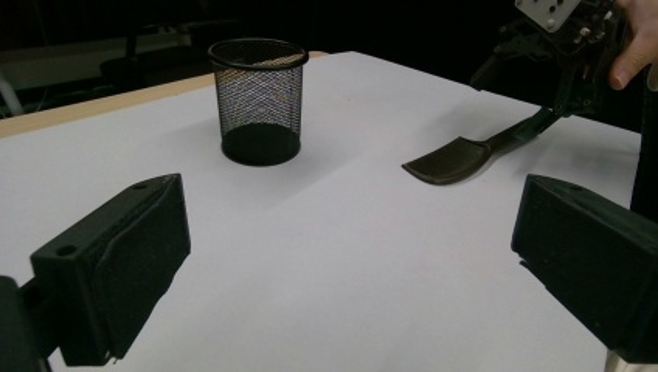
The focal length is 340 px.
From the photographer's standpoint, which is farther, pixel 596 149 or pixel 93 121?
pixel 596 149

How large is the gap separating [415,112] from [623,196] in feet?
0.822

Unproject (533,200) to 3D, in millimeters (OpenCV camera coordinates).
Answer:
(50, 4, 82)

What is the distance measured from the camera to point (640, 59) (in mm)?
289

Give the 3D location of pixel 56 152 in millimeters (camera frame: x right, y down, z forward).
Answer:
(-261, -31, 322)

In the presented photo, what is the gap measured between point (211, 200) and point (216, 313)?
110 millimetres

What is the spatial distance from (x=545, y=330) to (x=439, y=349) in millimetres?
74

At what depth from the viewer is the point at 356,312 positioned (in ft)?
0.689

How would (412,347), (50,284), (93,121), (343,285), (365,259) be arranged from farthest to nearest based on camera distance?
(93,121), (365,259), (343,285), (412,347), (50,284)

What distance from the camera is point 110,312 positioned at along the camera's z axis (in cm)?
6.5

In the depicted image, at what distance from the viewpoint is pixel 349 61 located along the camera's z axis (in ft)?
2.120

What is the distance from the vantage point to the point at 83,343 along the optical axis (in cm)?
6.2

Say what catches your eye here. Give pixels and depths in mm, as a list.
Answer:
- cup (258, 99): 290 mm

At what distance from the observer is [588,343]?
8.10 inches

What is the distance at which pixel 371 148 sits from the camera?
0.381 m

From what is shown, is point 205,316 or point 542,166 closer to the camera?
point 205,316

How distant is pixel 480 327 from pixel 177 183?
201mm

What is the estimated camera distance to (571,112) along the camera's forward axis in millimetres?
315
